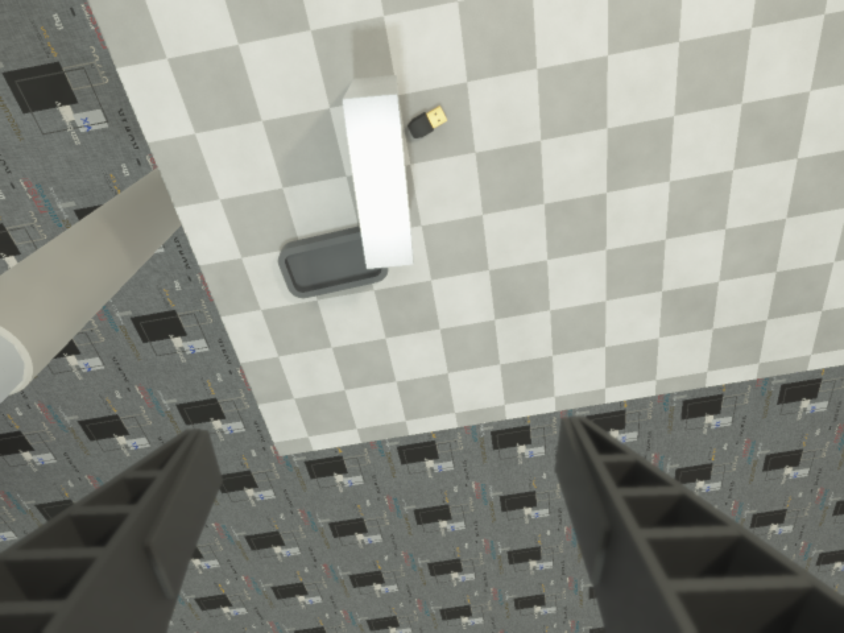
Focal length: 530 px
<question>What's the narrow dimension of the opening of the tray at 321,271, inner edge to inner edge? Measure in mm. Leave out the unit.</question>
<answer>37</answer>
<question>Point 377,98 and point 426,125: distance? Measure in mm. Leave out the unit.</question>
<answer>104</answer>
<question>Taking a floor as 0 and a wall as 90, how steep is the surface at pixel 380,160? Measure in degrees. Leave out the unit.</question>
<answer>0</answer>
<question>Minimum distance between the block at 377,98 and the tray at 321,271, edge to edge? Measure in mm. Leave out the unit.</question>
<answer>7</answer>
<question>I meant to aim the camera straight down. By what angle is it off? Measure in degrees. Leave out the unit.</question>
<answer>30</answer>
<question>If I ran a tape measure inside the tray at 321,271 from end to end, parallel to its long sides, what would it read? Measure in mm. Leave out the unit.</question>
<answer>79</answer>
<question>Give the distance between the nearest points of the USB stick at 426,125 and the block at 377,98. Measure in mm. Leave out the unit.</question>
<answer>5</answer>
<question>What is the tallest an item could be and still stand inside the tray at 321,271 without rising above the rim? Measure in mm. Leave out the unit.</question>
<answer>10</answer>
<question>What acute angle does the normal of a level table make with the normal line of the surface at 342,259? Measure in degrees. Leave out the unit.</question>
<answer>0</answer>
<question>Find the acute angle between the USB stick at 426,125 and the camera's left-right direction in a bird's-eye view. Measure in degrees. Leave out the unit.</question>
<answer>28</answer>
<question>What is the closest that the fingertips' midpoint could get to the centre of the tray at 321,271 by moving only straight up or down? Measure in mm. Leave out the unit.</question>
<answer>110</answer>
